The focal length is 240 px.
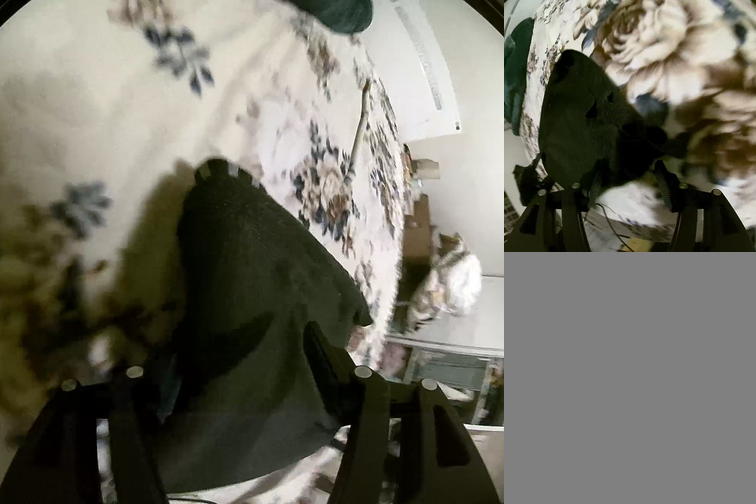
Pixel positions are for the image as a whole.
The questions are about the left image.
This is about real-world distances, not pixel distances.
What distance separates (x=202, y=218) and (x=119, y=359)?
0.097 m

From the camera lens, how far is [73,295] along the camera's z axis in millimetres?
96

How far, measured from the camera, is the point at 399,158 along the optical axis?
86.6 centimetres

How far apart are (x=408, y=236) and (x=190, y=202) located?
5.976 feet

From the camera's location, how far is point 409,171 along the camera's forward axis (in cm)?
127.4

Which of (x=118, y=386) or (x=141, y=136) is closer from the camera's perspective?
(x=118, y=386)

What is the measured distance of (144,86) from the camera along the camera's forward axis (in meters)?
0.114

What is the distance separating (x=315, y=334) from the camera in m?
0.103

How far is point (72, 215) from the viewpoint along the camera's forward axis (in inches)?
3.73

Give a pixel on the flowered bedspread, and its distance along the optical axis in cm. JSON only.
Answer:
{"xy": [98, 116], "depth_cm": 9.7}

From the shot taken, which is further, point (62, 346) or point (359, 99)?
point (359, 99)

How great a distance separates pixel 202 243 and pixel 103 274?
58 millimetres

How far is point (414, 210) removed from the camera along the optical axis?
151.0 centimetres

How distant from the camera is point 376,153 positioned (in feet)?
1.690

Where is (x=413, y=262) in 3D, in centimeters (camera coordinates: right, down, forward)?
(134.2, 7.2, 164.6)

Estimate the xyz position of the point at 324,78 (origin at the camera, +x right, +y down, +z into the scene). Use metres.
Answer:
(0.127, -0.304, 0.319)

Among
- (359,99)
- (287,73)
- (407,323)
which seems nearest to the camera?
(287,73)

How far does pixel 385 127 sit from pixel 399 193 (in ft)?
0.824
